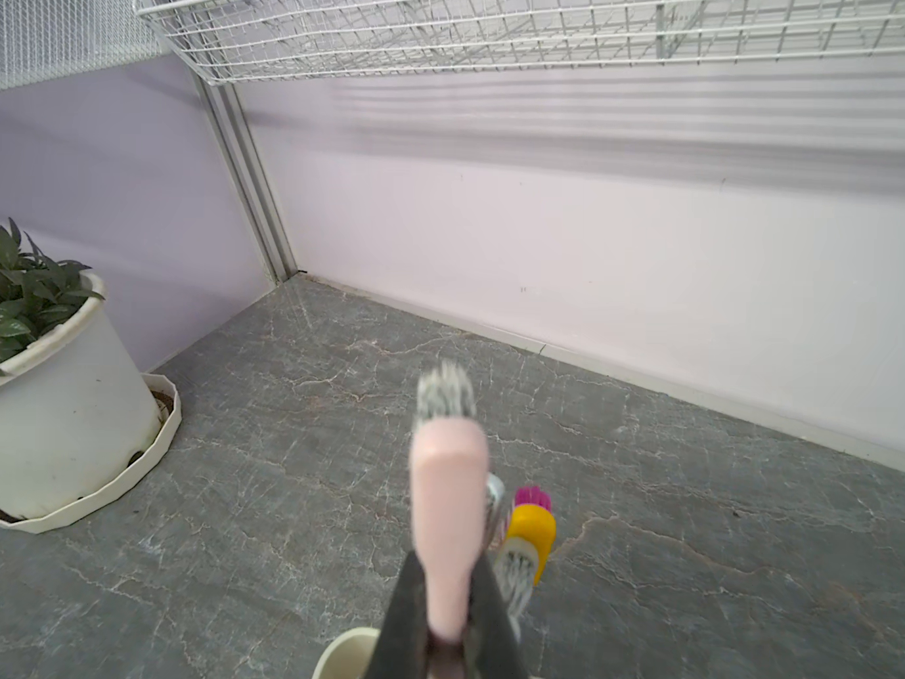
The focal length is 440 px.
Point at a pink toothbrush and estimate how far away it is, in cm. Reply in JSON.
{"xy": [450, 444], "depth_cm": 6.1}
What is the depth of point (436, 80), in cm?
38.8
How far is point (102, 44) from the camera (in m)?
0.344
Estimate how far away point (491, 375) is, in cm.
42.7
